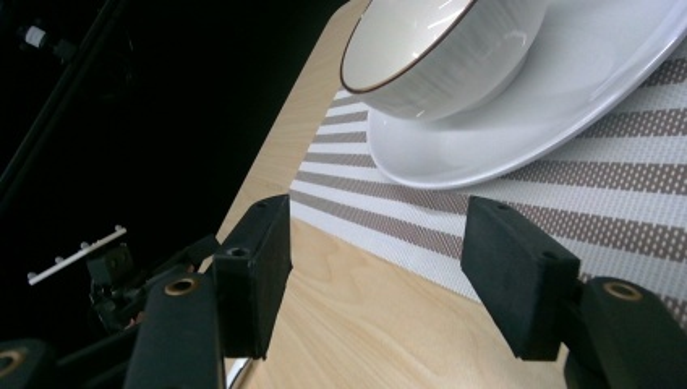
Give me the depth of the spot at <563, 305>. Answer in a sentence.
The spot at <563, 305> has a depth from the camera of 6.8 centimetres.
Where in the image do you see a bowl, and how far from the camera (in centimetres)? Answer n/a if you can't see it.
<438, 55>, 14.4 centimetres
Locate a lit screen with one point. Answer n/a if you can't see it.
n/a
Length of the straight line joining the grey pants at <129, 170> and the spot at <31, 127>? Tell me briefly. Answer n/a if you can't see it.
n/a
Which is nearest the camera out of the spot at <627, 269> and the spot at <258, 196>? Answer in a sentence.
Between the spot at <258, 196> and the spot at <627, 269>, the nearer to the camera turns out to be the spot at <627, 269>.
